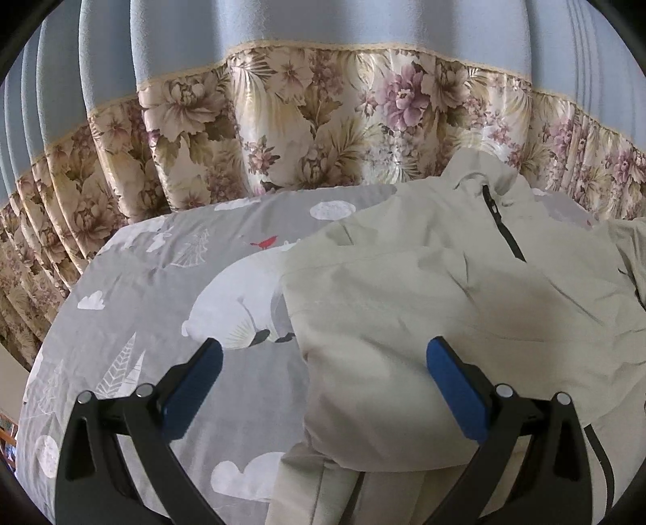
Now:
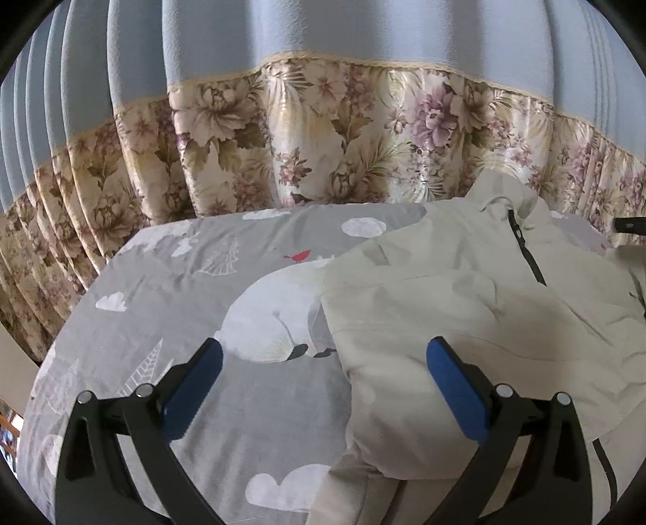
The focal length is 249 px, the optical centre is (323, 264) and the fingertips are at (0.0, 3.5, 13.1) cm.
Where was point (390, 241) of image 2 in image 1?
[355, 221]
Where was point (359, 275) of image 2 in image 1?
[320, 255]
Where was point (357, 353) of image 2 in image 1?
[312, 336]
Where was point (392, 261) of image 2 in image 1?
[356, 240]
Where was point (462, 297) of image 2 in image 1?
[430, 275]
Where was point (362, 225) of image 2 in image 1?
[331, 208]
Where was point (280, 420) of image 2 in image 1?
[243, 407]
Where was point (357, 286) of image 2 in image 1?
[317, 266]
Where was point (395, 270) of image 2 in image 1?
[359, 249]
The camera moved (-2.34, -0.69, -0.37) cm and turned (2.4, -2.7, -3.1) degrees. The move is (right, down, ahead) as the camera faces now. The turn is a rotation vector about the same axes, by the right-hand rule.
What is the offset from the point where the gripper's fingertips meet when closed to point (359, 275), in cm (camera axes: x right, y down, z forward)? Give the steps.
Same point in image 1: (320, 255)
Lens distortion: small
Corrected for the turn = (320, 255) rotated by (-2.4, 2.7, 3.1) degrees = (332, 266)
Shift in x = 332 - 359 = -27 px
Pixels from centre = 332 - 323 = 9 px
Depth = (focal length * move right - pixels from centre * move ahead) / shift = (249 * (-2.34) - 9 * (-0.37)) / (-27) = (-582.66 - (-3.33)) / (-27) = -579.33 / (-27) = 21.5 cm
Right of the camera = (x - centre x) * depth / focal length = (359 - 323) * 21.5 / 249 = 3.1 cm
Down from the camera = (y - centre y) * depth / focal length = (275 - 264) * 21.5 / 249 = 0.9 cm
Offset = (right, down, depth) - fingertips = (3.1, 0.9, 21.5) - (0.0, 3.5, 13.1) = (3.1, -2.6, 8.4) cm
Between the fingers? no
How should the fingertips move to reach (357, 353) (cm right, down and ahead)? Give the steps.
Same point in image 1: (312, 336)
Lens distortion: small
Corrected for the turn = (312, 336) rotated by (-2.4, 2.7, 3.1) degrees = (319, 347)
Shift in x = 319 - 357 = -38 px
Pixels from centre = 319 - 323 = -4 px
Depth = (focal length * move right - pixels from centre * move ahead) / shift = (249 * (-2.34) - (-4) * (-0.37)) / (-38) = (-582.66 - 1.48) / (-38) = -584.14 / (-38) = 15.4 cm
Right of the camera: about 2.2 cm
Down from the camera: about 5.8 cm
Offset = (right, down, depth) - fingertips = (2.2, 5.8, 15.4) - (0.0, 3.5, 13.1) = (2.2, 2.3, 2.3) cm
Between the fingers? no
